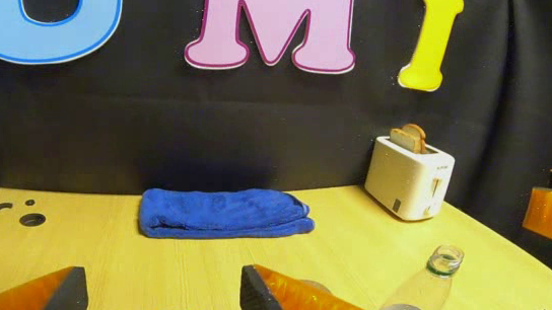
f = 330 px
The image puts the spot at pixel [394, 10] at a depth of 63.5 centimeters.
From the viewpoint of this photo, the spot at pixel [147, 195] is 66.7 centimeters away.
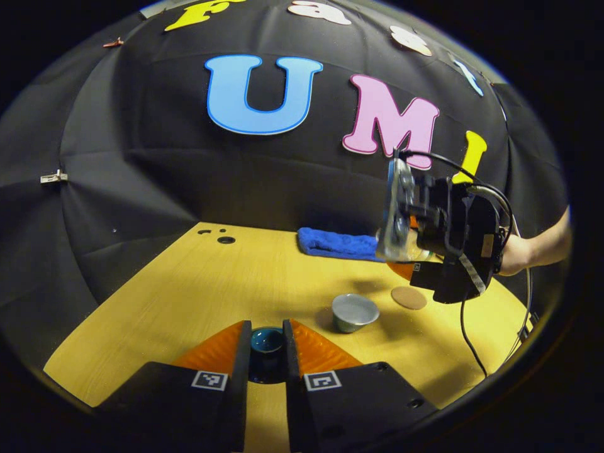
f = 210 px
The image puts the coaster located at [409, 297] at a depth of 40.2 centimeters.
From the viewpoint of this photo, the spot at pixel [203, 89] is 40.2 centimeters away.
